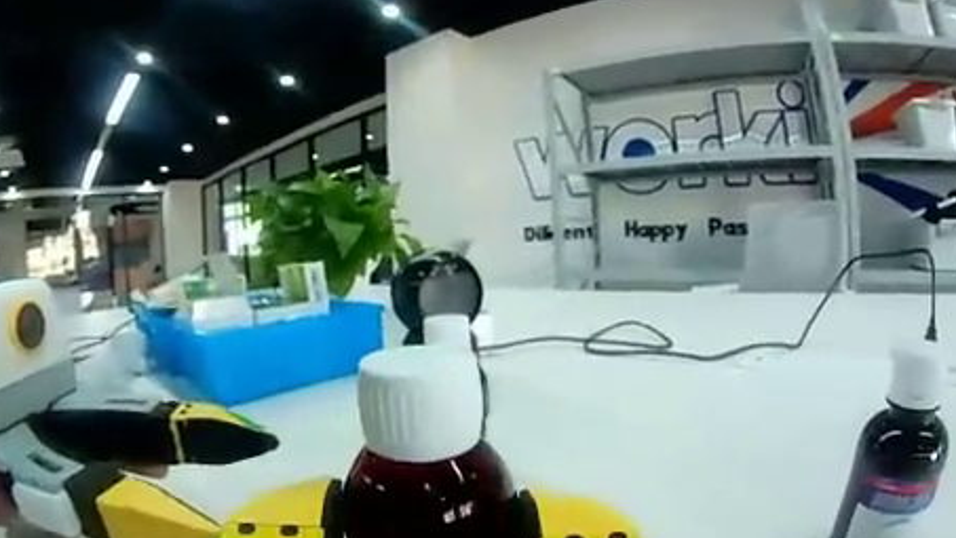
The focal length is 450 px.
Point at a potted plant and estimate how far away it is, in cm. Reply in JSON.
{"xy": [336, 220], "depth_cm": 74.7}
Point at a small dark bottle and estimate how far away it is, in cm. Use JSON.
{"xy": [431, 526], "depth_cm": 8.6}
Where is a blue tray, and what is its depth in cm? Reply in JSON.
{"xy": [239, 366], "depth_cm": 40.3}
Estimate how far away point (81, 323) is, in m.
0.918
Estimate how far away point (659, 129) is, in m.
2.395
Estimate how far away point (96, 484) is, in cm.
10.9
